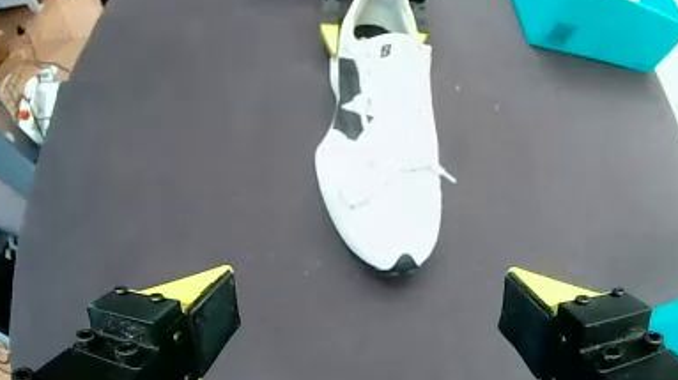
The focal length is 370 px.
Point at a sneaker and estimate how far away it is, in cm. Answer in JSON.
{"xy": [377, 168], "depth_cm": 30.7}
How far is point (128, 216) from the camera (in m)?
0.309
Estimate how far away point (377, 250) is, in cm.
29.1
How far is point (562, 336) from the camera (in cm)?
6.9
